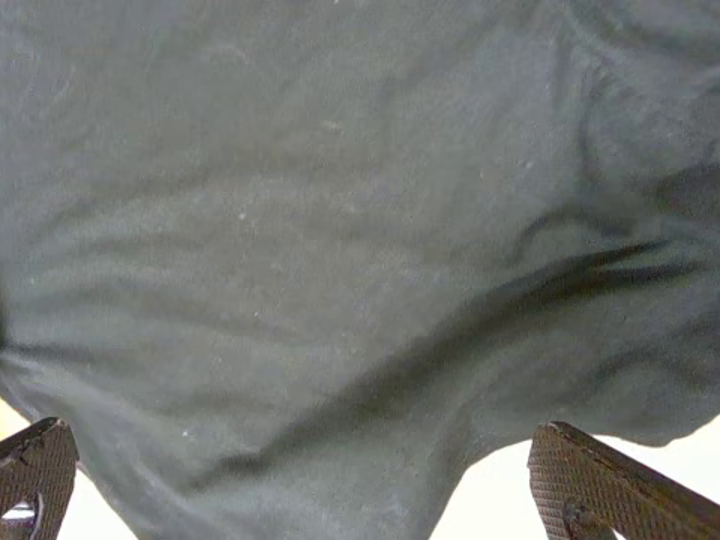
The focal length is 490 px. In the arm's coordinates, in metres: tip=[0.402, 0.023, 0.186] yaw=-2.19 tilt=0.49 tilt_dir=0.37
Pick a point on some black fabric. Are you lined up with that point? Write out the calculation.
Black fabric: at (363, 231)
Spot straight below the gripper: (445, 279)
Error right in the image ≈ -0.048 m
Error up in the image ≈ 0.024 m
Image right, in the arm's axes = (cos(yaw), sin(yaw)) = (cos(-2.19), sin(-2.19)) = (-0.580, -0.814)
Image up, in the arm's axes = (-sin(yaw), cos(yaw)) = (0.814, -0.580)
Move = error right × image right + error up × image up = -0.048 × (-0.580, -0.814) + 0.024 × (0.814, -0.580) = (0.047, 0.025) m
Target = tip + move = (0.402, 0.023) + (0.047, 0.025) = (0.449, 0.048) m
Length of the move = √(0.047² + 0.025²) = 0.053 m
Lined up (within 0.02 m)? 0.053 ≥ 0.02, so no
